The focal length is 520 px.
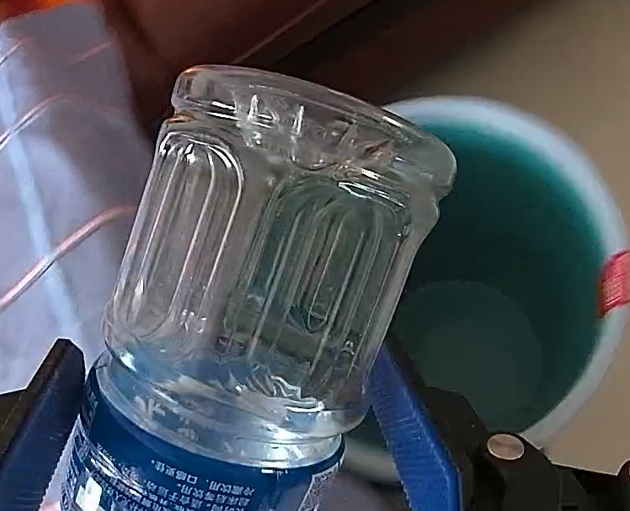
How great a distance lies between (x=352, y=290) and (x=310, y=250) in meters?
0.012

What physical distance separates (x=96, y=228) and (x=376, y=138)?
0.796ft

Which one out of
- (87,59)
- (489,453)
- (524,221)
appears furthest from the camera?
(87,59)

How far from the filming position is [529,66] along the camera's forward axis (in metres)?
0.809

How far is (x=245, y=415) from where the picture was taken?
0.292 ft

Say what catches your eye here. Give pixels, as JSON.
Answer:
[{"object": "clear ribbed plastic bottle", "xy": [258, 337]}]

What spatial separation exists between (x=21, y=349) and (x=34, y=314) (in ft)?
0.078

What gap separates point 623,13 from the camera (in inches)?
30.95

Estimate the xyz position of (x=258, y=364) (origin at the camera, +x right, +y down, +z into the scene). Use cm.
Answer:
(-1.0, 2.0, 9.2)

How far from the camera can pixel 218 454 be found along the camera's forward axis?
0.280 ft

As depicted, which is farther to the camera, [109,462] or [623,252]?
[623,252]

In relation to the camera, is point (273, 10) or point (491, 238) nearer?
point (491, 238)

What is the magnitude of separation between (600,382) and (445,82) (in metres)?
0.725

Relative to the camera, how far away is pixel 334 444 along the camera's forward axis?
98mm

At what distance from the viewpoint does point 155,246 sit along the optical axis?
0.097 m

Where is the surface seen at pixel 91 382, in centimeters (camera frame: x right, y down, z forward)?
(-4.5, 2.7, 9.8)

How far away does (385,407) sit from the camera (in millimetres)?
107

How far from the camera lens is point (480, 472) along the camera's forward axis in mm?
79
